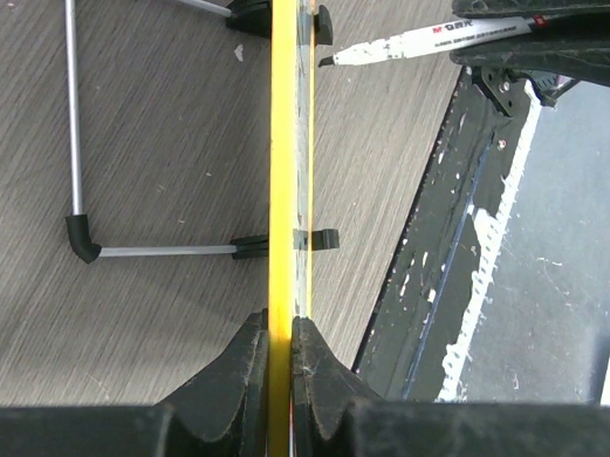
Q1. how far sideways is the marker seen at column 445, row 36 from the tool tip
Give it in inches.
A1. 2.6 in to the right

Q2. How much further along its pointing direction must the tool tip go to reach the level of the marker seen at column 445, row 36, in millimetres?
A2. 114 mm

